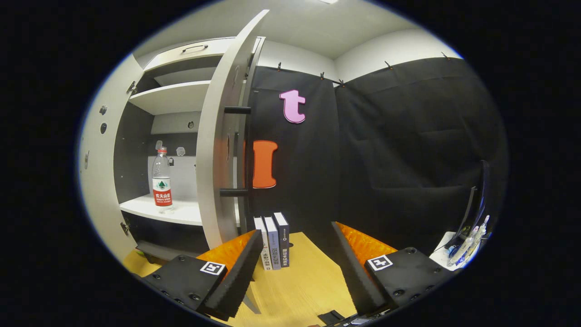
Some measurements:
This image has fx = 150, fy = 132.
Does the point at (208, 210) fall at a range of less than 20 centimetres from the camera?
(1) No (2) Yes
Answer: (2)
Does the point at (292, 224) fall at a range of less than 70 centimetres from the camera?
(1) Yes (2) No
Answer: (2)
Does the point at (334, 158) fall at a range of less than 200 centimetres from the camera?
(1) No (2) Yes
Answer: (2)
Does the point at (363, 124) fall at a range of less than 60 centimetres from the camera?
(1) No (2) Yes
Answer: (1)
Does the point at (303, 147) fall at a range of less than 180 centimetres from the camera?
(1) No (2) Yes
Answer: (2)
